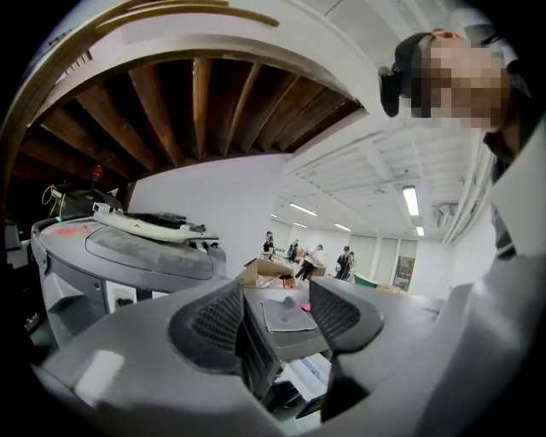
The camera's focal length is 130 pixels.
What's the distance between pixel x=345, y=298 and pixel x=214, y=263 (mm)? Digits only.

450

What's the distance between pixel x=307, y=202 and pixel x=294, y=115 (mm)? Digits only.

3339

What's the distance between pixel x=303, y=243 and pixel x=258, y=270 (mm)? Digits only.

4569

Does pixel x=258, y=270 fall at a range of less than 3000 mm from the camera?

yep

